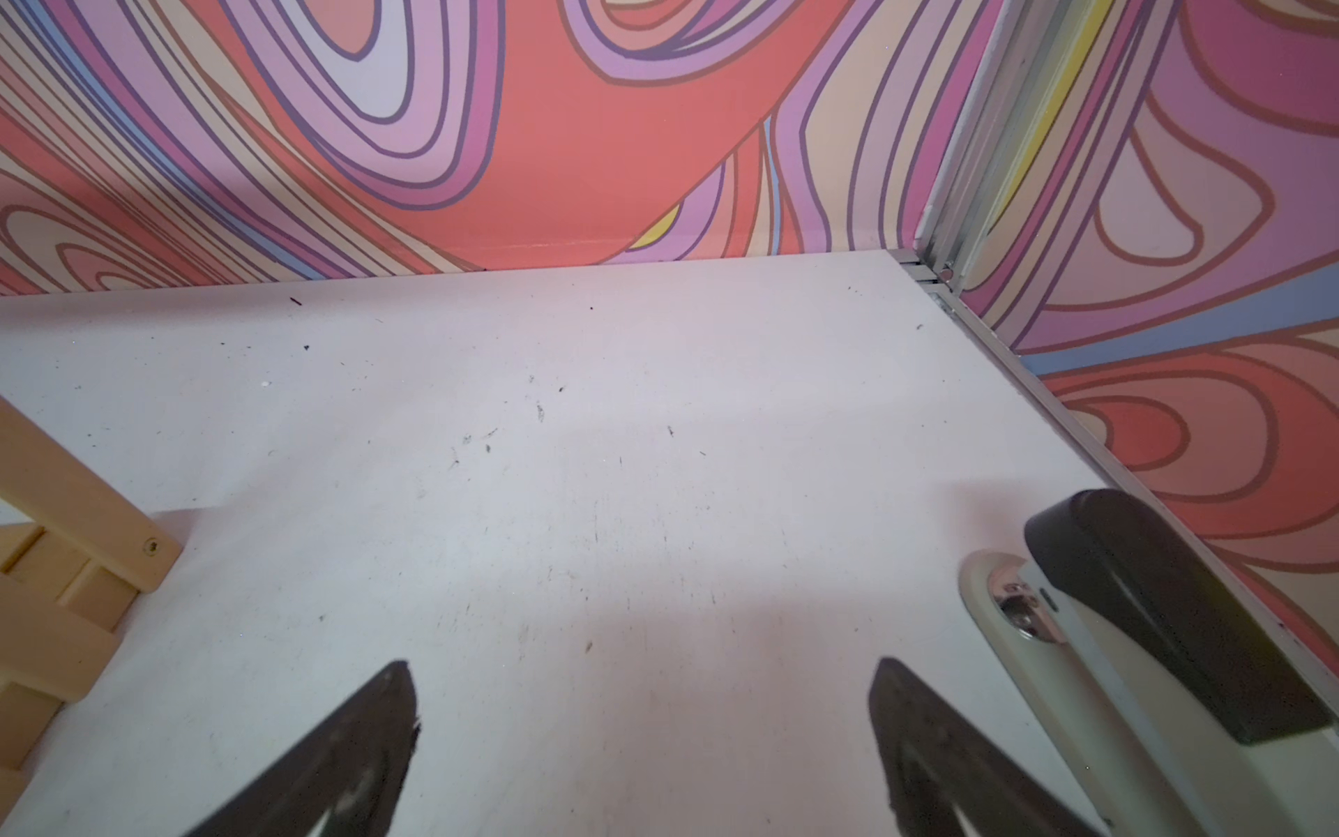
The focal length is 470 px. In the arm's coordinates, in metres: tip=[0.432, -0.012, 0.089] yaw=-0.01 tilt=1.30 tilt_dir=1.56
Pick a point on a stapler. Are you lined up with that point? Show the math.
Stapler: pixel (1130, 637)
Spot straight below the gripper: (648, 791)
Error right in the picture ≈ 0.139 m
Error up in the picture ≈ 0.025 m
Picture right, in the arm's axes = (cos(yaw), sin(yaw)) = (cos(-0.01), sin(-0.01)) = (1.000, -0.010)
Picture up, in the arm's axes = (-sin(yaw), cos(yaw)) = (0.010, 1.000)
Move = error right × picture right + error up × picture up = 0.139 × (1.000, -0.010) + 0.025 × (0.010, 1.000) = (0.139, 0.024) m
Goal = tip + move = (0.432, -0.012) + (0.139, 0.024) = (0.571, 0.012) m
Distance to move = √(0.139² + 0.024²) = 0.141 m
Lined up (within 0.02 m)? 0.141 ≥ 0.02, so no
